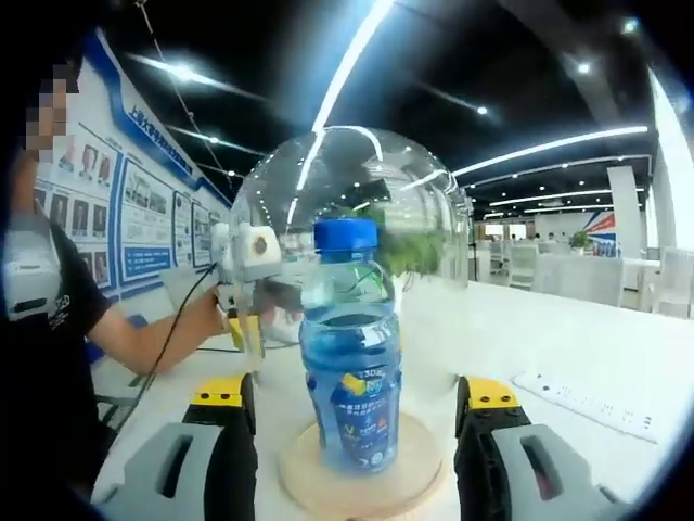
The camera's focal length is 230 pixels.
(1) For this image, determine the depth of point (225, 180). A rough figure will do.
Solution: ~412 cm
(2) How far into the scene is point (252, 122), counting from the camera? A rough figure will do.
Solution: ~250 cm
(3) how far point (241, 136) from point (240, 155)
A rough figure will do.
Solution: ~65 cm
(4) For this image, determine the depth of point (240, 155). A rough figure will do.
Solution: ~337 cm
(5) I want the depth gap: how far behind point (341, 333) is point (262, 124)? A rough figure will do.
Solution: ~248 cm
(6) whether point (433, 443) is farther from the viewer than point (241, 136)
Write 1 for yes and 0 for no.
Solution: 0
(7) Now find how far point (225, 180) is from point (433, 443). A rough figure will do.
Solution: ~531 cm
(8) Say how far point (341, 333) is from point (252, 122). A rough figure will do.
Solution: ~346 cm
